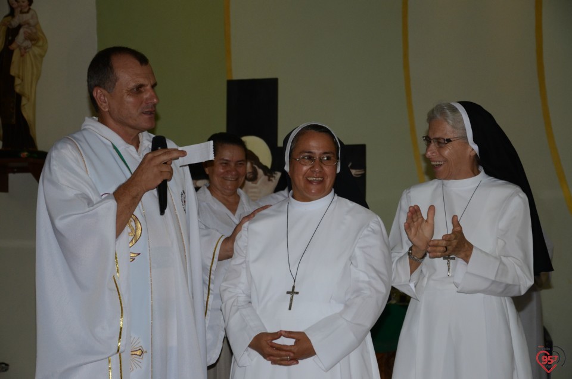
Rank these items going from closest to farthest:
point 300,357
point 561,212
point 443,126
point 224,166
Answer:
point 300,357 < point 443,126 < point 224,166 < point 561,212

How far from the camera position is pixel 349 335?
2938mm

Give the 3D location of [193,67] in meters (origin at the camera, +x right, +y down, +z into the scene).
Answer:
(-1.10, -1.47, 7.36)

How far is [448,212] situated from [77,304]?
2.11 meters

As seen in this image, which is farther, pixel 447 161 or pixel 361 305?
pixel 447 161

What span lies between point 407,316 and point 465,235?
0.57 meters

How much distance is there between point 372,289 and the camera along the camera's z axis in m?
3.01

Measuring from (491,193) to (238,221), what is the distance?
223 cm

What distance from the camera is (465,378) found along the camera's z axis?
328 centimetres

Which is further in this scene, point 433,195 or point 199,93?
point 199,93

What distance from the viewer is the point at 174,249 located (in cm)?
327

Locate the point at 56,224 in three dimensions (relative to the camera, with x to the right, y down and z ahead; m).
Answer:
(-1.09, 0.17, 2.92)

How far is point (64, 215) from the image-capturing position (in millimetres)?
2908

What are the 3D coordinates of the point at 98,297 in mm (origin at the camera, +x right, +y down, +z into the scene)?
(-905, 521, 2961)

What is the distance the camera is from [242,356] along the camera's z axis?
10.1 ft

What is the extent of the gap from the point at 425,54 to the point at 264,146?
207 centimetres

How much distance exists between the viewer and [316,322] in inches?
119

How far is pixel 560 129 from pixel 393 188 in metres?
1.85

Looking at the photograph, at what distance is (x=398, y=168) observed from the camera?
6848mm

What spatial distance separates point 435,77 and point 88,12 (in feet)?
14.1

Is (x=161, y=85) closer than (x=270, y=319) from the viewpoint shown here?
No

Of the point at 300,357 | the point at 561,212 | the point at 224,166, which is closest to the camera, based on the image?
the point at 300,357

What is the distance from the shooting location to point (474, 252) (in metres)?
3.23
